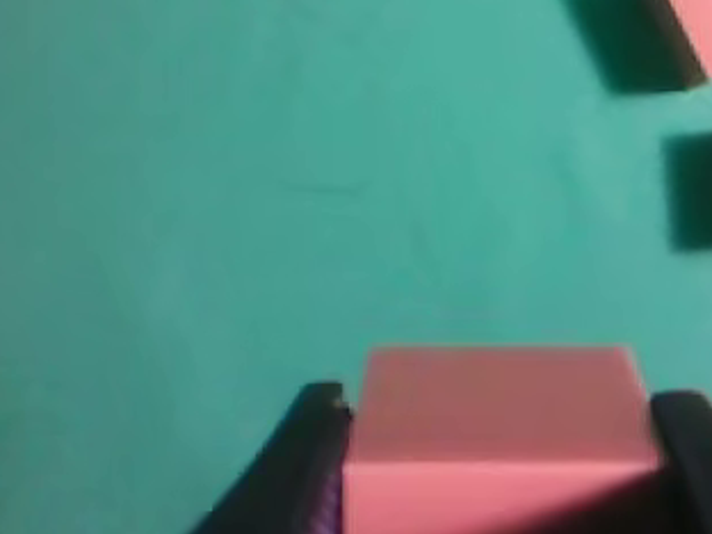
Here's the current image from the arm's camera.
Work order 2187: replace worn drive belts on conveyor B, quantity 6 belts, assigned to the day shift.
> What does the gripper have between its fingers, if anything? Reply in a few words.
A pink block
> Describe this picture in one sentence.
A pink block sits between dark gripper fingers above a plain green surface, with part of another pinkish object and dark shadows at the right edge.
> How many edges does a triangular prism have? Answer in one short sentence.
A triangular prism has nine edges.
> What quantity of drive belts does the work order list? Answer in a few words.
6 belts
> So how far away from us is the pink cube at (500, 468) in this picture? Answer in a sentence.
The camera sees the pink cube at (500, 468) at a depth of 0.100 m.
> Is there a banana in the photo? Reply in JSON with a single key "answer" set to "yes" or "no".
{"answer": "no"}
